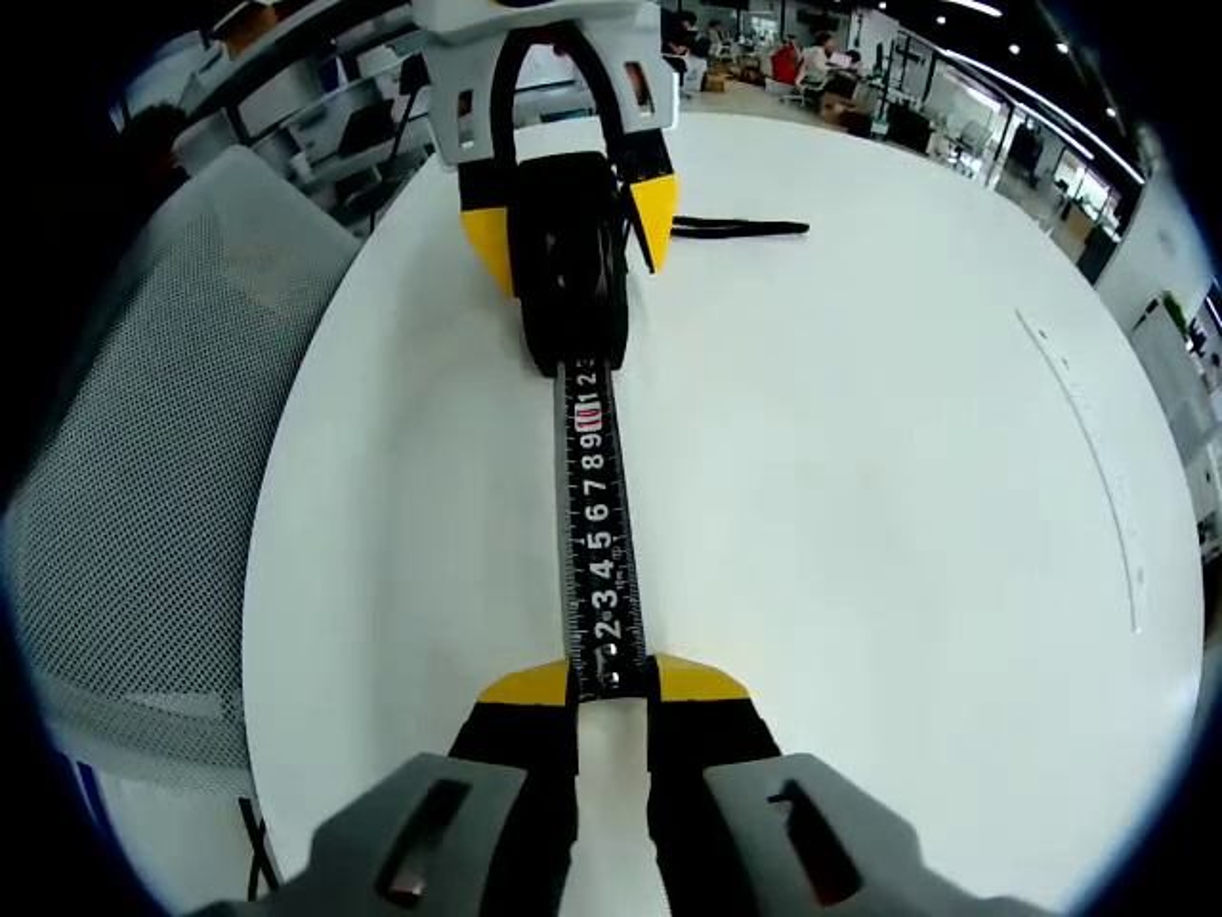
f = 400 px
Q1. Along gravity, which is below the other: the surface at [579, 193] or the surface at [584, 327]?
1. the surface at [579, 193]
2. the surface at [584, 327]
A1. 2

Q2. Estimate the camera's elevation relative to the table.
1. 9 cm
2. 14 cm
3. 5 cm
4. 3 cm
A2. 2

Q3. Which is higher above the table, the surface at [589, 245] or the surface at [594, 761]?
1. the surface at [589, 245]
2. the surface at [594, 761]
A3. 1

